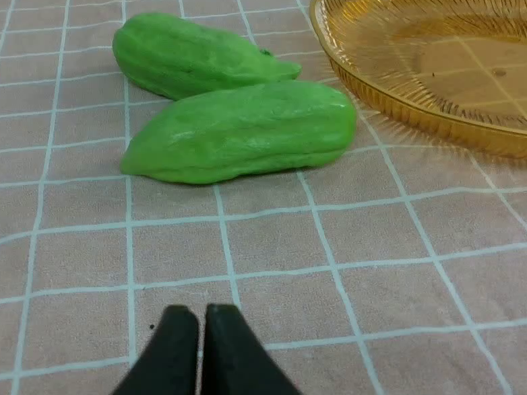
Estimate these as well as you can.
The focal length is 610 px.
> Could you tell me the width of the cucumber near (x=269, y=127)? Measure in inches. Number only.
1.8
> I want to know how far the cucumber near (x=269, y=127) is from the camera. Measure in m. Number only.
0.313
